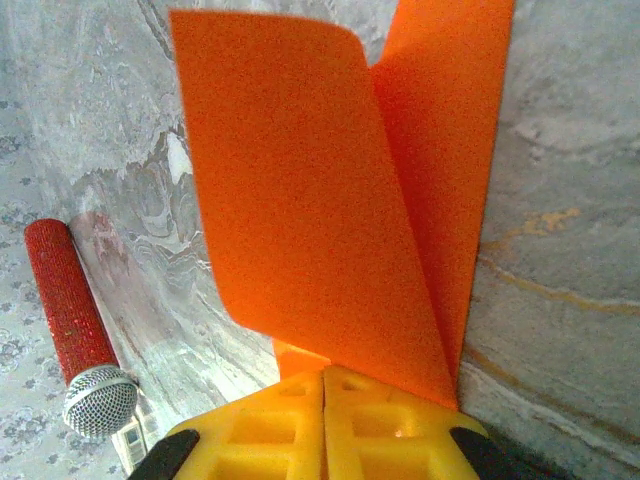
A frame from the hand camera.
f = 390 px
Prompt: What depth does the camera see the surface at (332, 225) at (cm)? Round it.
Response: 6 cm.

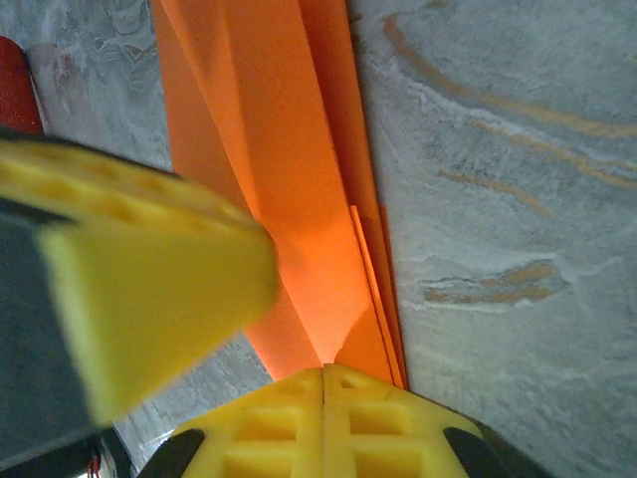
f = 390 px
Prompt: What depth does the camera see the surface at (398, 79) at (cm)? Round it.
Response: 7 cm.

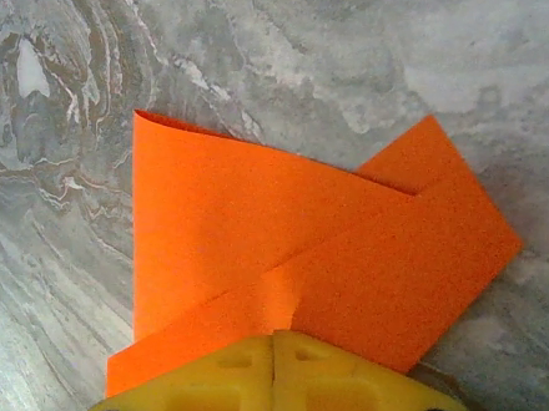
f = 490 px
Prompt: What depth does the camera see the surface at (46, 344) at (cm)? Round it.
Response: 19 cm.

